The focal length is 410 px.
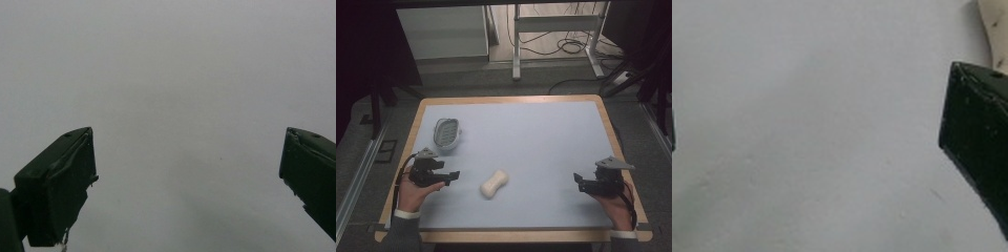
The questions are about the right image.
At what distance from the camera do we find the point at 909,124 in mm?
181

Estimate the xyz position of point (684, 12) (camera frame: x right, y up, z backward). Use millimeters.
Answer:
(-68, 50, -168)

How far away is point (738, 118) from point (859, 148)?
5.1 cm

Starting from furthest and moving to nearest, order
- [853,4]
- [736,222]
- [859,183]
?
1. [853,4]
2. [859,183]
3. [736,222]

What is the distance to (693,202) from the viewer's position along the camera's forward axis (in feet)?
0.46

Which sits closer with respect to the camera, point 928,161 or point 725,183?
point 725,183

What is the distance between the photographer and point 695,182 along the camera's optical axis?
143 mm

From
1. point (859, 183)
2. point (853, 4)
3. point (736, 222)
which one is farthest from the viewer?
point (853, 4)

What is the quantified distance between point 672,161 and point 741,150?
26mm

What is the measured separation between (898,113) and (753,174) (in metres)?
0.07

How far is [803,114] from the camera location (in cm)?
16.7

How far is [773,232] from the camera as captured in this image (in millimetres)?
146

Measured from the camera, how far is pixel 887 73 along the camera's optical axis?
0.19 metres

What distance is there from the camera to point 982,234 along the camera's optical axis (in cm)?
17.2

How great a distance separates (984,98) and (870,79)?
91 mm

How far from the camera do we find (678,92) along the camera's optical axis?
154 millimetres

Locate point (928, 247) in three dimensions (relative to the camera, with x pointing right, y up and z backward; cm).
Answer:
(3.3, -4.5, -16.2)

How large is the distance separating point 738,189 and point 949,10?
0.464 ft

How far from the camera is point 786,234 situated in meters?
0.15

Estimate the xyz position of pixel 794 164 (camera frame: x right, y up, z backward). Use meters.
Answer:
(-0.018, -0.015, -0.158)

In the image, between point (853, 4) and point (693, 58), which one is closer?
point (693, 58)

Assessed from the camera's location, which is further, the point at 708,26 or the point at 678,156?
the point at 708,26

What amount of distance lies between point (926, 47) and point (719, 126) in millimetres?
106
